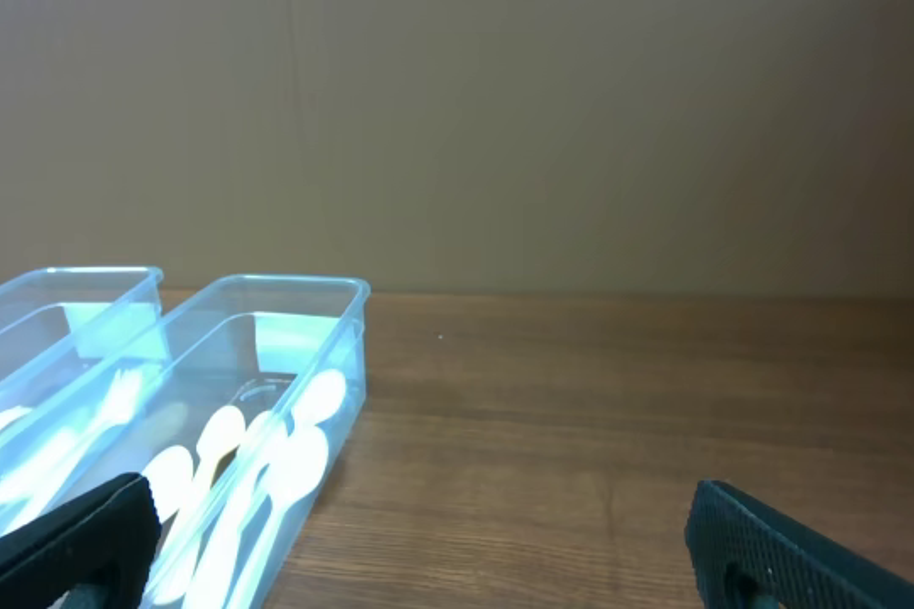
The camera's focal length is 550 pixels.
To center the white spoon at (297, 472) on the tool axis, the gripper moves 74 millimeters left and 154 millimeters down.
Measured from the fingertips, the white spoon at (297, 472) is 247 millimeters away.
